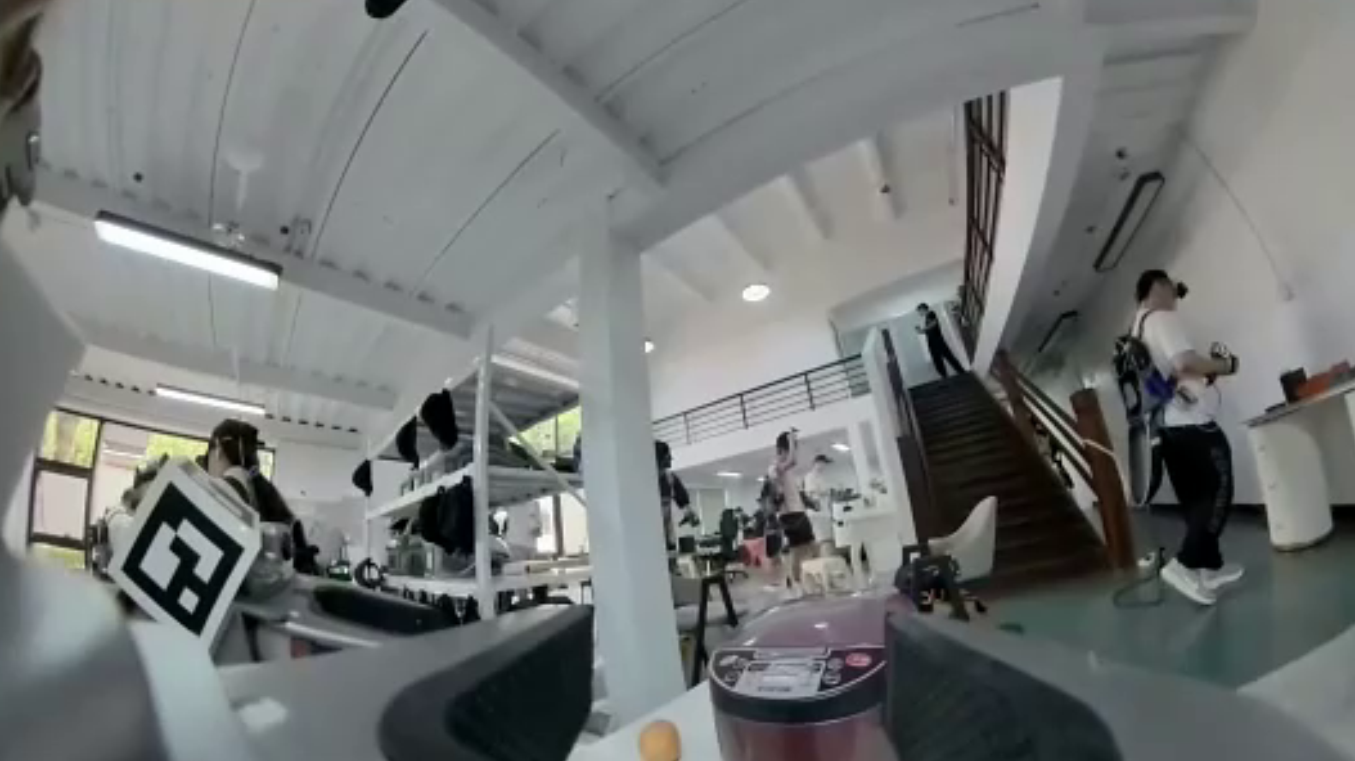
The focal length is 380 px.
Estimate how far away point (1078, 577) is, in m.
2.208
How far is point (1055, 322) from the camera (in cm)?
364.6
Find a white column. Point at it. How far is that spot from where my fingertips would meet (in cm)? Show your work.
Where the fingertips would meet: pixel (711, 605), depth ≈ 10.7 cm
White column: pixel (615, 422), depth ≈ 154.5 cm
Ahead = object depth − fingertip depth = 154.5 − 10.7 = 143.8 cm
Right of the fingertips ≈ -48.3 cm
Down from the fingertips ≈ -5.8 cm
Distance = √(ahead² + right² + down²) = √(143.8² + (-48.3)² + (-5.8)²) = 151.8 cm
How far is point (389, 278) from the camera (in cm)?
196.5
